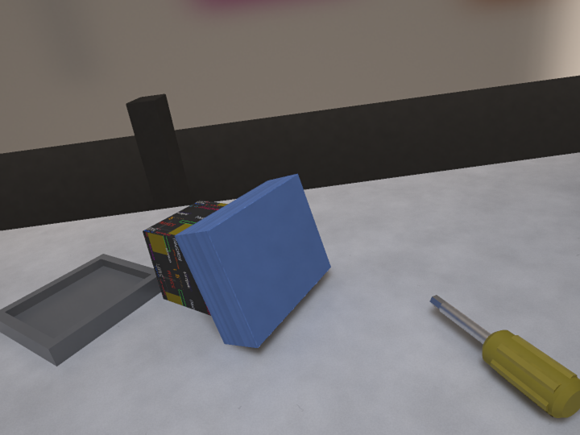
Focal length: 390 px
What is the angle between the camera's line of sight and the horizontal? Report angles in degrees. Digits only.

24

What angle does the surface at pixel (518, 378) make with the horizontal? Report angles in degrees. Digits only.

67

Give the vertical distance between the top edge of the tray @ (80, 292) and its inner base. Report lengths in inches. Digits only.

0.3

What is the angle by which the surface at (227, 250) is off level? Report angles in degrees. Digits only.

75

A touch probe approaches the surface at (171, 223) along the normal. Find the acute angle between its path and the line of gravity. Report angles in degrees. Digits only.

0

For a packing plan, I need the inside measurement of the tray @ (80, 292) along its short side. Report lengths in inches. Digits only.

3.0

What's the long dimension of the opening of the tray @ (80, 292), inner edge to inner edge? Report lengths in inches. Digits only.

3.5

